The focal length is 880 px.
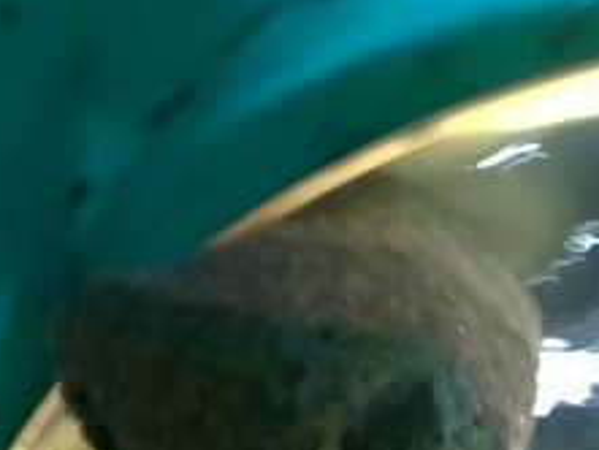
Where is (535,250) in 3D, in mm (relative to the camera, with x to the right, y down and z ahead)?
(27, 3, 107)

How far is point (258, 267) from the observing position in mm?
97

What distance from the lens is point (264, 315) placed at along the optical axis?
91 mm

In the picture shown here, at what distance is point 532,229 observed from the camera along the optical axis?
0.105 meters

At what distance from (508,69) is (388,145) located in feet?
0.050

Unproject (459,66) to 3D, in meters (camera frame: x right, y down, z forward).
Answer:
(0.017, -0.017, 0.097)

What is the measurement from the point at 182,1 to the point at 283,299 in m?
0.033

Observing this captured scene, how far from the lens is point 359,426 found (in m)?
0.089

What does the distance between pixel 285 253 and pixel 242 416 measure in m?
0.022

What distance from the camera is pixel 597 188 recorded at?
10.3 cm

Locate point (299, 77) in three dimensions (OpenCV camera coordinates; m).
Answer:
(0.000, -0.016, 0.096)

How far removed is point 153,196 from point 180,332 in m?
0.019

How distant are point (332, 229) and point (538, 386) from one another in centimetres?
3.5

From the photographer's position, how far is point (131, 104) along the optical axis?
0.318 feet

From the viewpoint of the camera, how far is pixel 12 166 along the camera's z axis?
0.101 meters

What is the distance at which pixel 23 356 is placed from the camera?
0.362ft

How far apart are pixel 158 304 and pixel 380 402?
0.081ft

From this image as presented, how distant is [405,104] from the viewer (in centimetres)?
9.9
